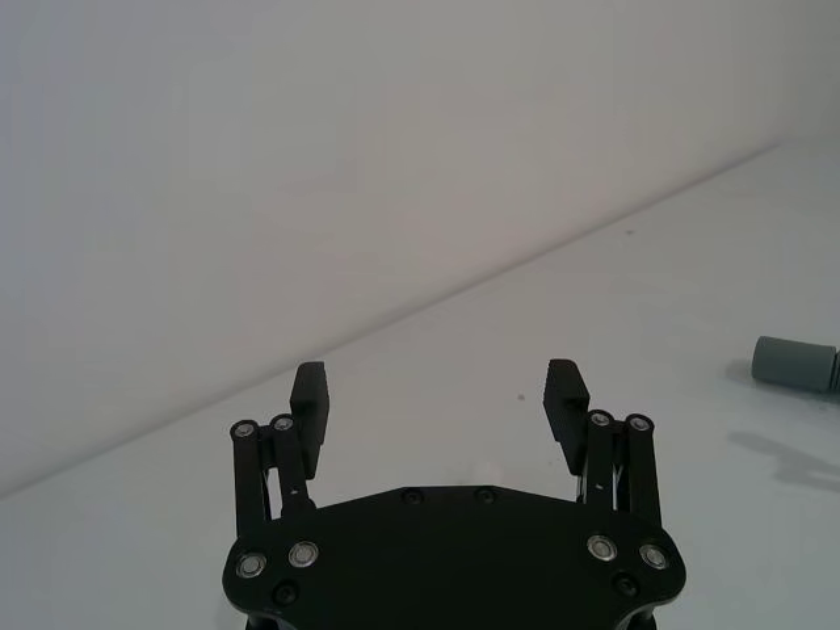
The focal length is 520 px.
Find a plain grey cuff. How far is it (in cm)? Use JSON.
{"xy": [796, 364], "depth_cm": 31.5}
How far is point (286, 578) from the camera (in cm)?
9.6
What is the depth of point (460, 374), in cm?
43.4
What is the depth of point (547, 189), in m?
0.56
